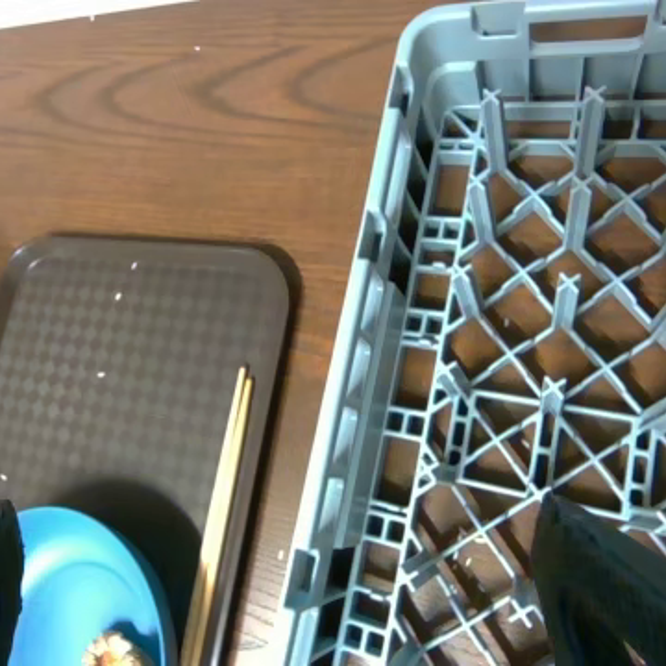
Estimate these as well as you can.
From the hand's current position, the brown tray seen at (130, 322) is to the left.
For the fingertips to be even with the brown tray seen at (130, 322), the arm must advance 38.9 centimeters.
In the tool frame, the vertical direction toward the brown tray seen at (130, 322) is down.
